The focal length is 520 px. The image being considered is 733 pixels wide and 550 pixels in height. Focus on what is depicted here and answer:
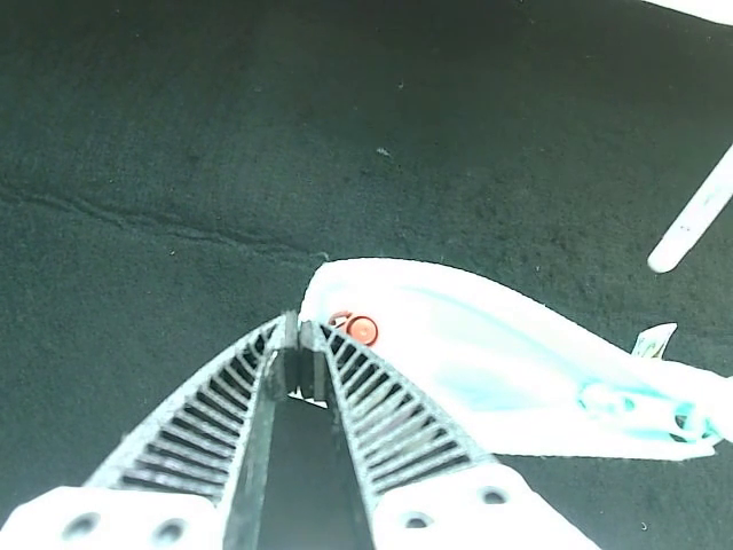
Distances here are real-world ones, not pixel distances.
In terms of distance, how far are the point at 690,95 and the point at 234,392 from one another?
296 millimetres

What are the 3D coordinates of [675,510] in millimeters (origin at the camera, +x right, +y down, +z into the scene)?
(158, 119, 256)

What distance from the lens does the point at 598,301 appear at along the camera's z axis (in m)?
0.280

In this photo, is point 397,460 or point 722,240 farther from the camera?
point 722,240

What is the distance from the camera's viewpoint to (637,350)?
0.882 feet

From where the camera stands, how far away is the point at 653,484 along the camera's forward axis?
26.1 cm

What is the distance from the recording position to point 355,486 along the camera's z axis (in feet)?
0.288

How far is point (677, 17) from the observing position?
0.955 ft

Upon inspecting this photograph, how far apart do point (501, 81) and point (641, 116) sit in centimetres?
8.0

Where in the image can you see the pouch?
(493, 356)

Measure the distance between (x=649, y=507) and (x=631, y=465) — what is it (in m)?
0.021

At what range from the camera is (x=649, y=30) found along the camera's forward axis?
0.966ft

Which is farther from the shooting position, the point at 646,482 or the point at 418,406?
the point at 646,482

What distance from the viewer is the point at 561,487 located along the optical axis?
0.892ft

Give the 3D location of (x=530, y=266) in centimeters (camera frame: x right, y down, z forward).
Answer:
(9.9, -0.1, 29.2)

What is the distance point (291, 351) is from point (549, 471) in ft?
0.670

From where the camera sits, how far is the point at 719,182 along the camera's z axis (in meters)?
0.271

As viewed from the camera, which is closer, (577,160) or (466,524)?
(466,524)
